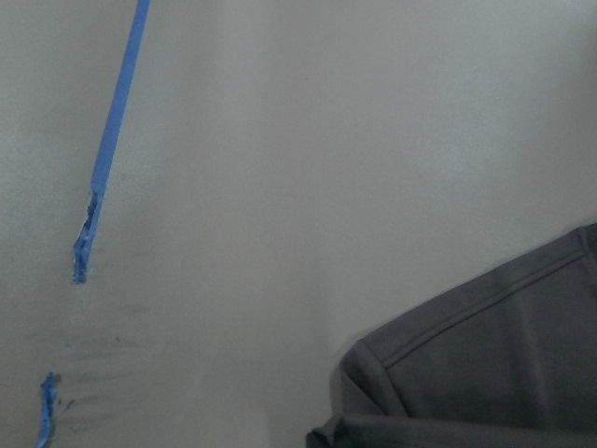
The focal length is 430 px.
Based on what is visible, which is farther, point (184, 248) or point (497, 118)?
point (497, 118)

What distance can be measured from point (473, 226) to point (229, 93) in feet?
0.56

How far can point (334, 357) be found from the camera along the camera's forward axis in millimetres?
215

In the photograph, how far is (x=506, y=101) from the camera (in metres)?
0.28

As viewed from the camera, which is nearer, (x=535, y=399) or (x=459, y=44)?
(x=535, y=399)

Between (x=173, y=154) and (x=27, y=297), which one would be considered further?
(x=173, y=154)

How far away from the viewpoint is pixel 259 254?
0.781ft

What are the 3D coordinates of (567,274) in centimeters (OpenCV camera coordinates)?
(14.1, 2.5, 22.7)

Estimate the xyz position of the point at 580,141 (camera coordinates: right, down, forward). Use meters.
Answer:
(0.172, -0.052, 0.264)

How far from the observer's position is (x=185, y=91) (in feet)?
0.94

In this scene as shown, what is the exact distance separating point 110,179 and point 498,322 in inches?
9.02

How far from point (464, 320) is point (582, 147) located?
0.14m

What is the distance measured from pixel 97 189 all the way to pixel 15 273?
0.06m

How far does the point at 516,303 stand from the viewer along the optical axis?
220mm

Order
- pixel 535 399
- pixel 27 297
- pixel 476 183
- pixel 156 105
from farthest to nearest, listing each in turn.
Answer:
pixel 156 105 > pixel 476 183 > pixel 27 297 > pixel 535 399

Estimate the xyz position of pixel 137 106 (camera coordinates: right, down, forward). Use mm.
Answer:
(-105, -78, 281)

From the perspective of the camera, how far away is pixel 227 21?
0.31m

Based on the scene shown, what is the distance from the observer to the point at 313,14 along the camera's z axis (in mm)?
313

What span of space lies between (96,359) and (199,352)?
0.05 meters

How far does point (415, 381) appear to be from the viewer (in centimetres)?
20.3

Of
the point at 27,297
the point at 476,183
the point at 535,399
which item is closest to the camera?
the point at 535,399

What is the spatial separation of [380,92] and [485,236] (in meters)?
0.11

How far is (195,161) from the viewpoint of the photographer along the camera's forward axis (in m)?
0.26
